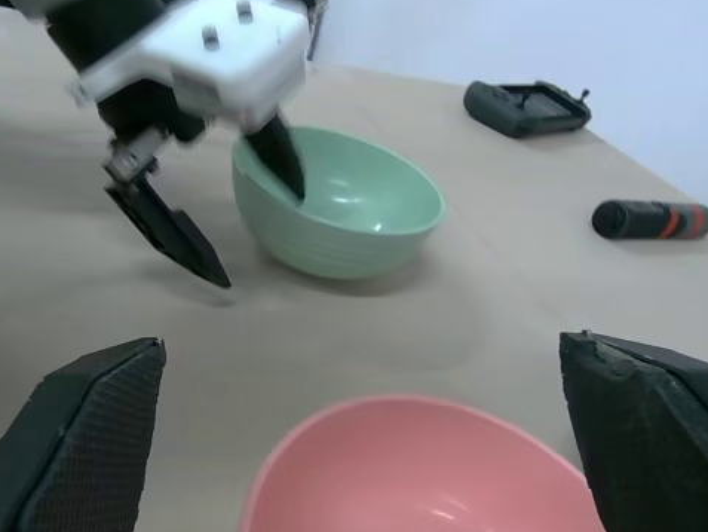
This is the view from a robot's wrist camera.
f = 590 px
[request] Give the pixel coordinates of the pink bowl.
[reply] <423, 525>
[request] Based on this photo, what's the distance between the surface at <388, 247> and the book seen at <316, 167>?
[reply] I can't find the book in this picture.
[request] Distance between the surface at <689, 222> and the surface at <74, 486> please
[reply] 611 mm.
